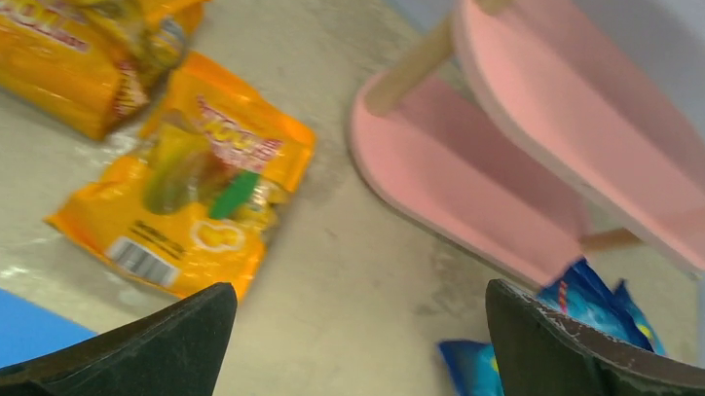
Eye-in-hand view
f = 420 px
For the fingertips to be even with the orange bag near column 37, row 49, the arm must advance 19 cm.
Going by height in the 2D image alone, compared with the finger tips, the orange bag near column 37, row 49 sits higher.
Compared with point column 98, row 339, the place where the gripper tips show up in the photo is higher.
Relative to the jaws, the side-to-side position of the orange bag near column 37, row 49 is 22 cm left.
